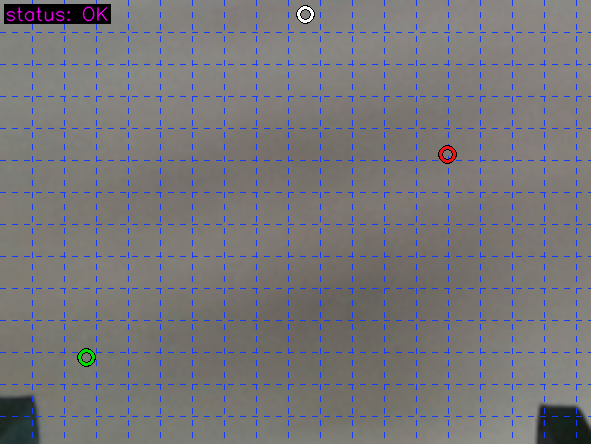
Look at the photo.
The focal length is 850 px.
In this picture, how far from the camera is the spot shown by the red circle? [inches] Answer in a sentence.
From the viewpoint of this photo, the spot shown by the red circle is 22.0 inches away.
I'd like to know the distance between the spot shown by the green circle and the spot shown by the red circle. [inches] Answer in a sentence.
Measured point to point, the spot shown by the green circle and the spot shown by the red circle are 11.0 inches apart.
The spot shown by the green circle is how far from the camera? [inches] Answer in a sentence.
From the viewpoint of this photo, the spot shown by the green circle is 23.5 inches away.
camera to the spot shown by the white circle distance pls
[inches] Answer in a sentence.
From the lens, the spot shown by the white circle is about 20.3 inches away.
